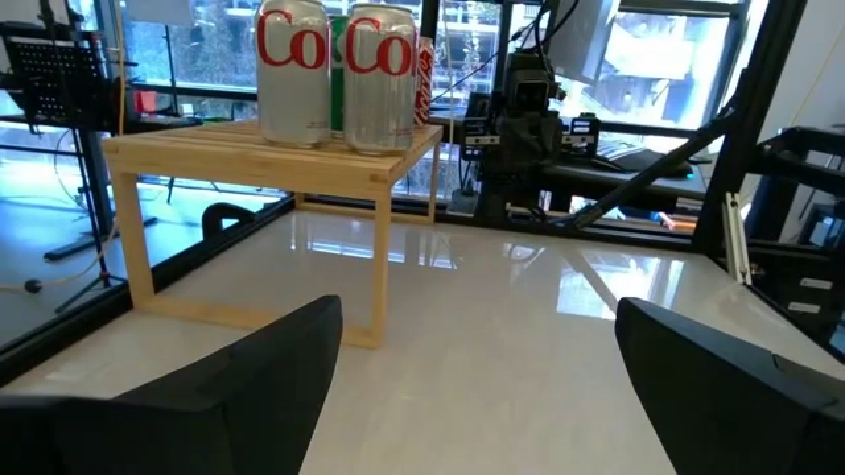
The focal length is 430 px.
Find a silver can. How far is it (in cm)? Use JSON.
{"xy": [379, 41], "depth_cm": 37.0}
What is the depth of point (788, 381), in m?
0.062
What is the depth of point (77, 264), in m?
2.182
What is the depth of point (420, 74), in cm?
58.9
